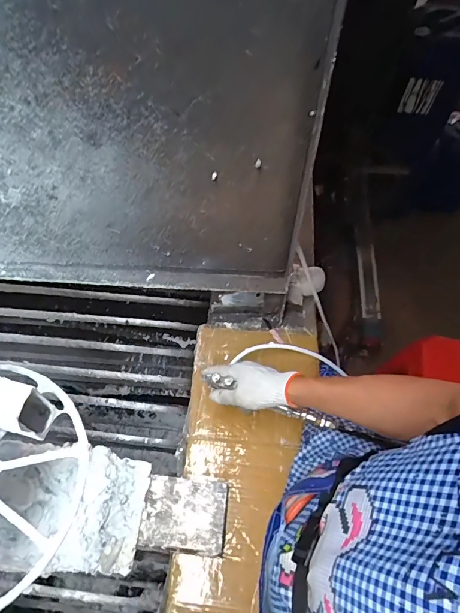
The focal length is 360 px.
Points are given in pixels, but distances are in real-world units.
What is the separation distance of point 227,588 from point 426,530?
41.8 cm

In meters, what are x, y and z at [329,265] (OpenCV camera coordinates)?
(0.461, -0.185, 1.726)

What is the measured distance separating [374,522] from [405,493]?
40 millimetres

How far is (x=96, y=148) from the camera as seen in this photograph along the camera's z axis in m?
0.482

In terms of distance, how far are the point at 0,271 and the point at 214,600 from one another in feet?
2.273

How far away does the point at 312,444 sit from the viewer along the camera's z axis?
23.02 inches

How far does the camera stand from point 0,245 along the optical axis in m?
0.663

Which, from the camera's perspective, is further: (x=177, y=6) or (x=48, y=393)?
(x=48, y=393)

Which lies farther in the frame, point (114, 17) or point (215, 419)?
point (215, 419)

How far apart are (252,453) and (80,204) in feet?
1.667

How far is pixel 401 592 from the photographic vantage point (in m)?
0.224

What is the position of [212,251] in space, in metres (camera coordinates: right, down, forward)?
(-0.031, -0.091, 0.628)

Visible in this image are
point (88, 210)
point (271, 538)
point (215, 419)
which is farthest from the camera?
point (215, 419)

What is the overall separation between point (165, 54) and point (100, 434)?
62.9 centimetres

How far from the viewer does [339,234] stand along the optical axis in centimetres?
167.0

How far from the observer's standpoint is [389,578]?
9.40 inches

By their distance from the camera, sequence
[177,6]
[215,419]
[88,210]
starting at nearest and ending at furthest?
[177,6] → [88,210] → [215,419]

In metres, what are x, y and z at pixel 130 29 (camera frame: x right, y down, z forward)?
(-0.096, -0.263, 0.369)

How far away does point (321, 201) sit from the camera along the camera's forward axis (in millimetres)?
1711

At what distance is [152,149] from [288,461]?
53.8 cm

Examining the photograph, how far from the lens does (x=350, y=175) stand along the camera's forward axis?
4.980 ft

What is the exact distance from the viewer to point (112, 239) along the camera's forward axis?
62.9cm

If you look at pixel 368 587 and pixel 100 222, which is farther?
pixel 100 222
